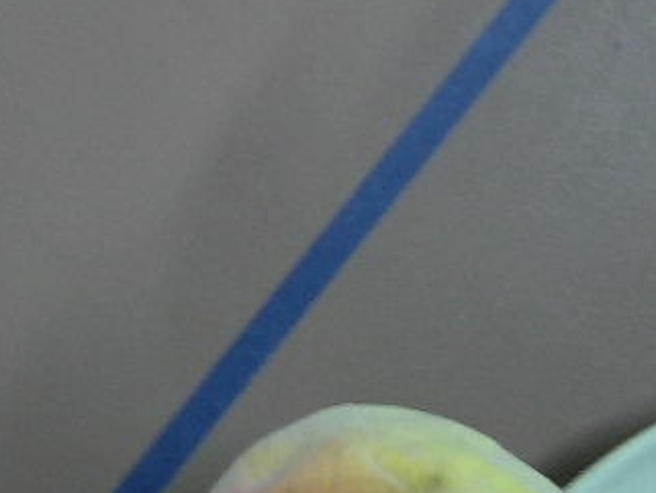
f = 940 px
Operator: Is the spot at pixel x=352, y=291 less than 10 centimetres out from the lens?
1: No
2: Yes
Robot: 1
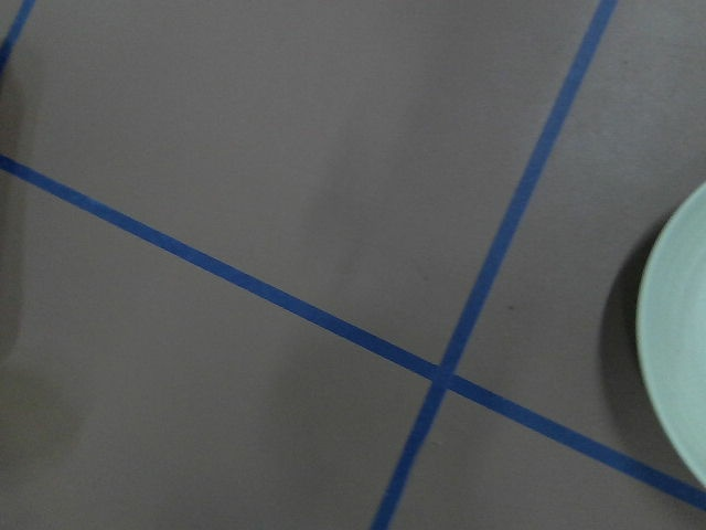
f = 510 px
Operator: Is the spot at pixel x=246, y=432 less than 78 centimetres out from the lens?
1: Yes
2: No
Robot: 1
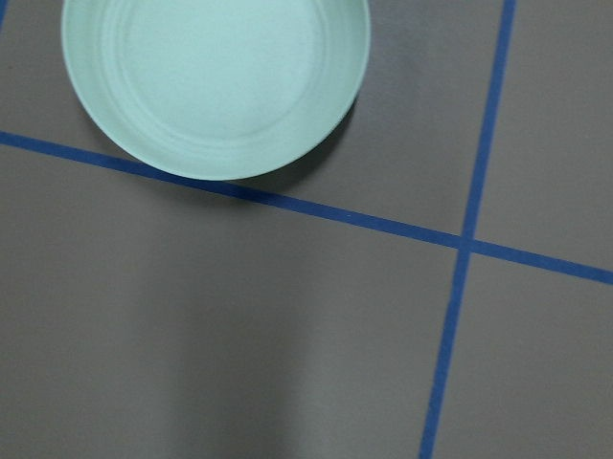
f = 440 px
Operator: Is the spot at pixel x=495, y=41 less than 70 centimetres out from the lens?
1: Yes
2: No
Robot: 1
